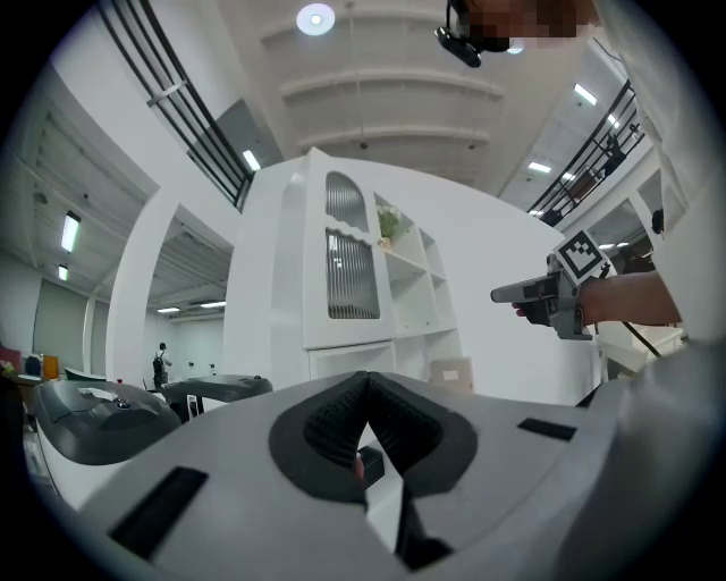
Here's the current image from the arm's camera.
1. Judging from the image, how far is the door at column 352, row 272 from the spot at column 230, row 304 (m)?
Roughly 1.573 m.
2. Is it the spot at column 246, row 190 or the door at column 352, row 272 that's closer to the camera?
The door at column 352, row 272.
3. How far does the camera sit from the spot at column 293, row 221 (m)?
Roughly 0.448 m.
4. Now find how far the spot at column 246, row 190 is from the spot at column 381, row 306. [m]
Roughly 2.722 m.
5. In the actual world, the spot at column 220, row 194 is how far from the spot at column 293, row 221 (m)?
Roughly 1.813 m.
